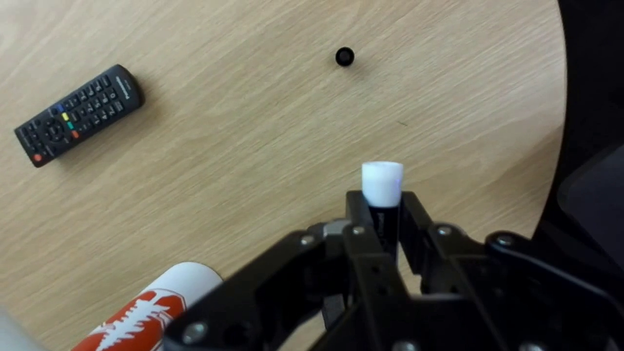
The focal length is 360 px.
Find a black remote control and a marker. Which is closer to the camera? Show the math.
Black remote control: pixel (105, 100), depth ≈ 39.2 cm
Marker: pixel (382, 172), depth ≈ 16.2 cm
Depths: 16.2 < 39.2
Closer: marker
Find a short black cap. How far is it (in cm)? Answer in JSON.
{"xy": [345, 55], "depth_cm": 35.0}
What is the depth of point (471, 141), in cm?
36.9
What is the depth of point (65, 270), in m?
0.47
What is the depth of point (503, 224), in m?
0.38
